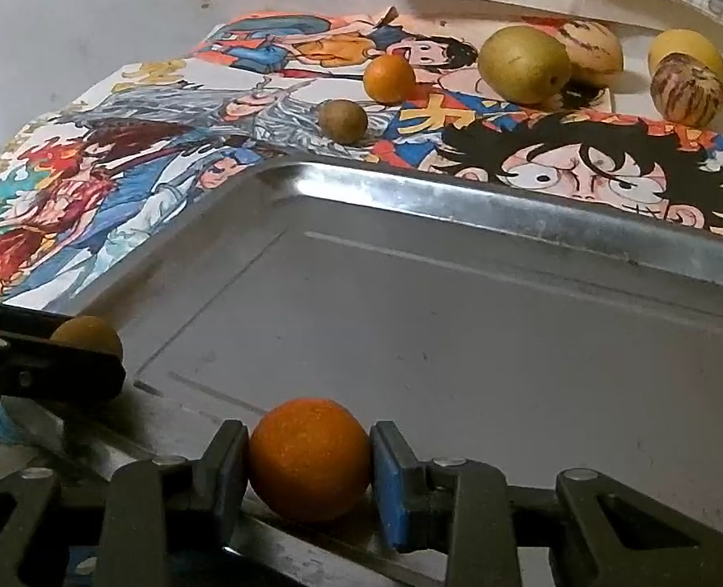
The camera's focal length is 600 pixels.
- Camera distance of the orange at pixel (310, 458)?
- 133 mm.
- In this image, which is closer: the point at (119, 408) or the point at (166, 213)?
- The point at (119, 408).
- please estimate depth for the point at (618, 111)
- 386 mm.
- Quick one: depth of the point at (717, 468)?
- 166 mm.
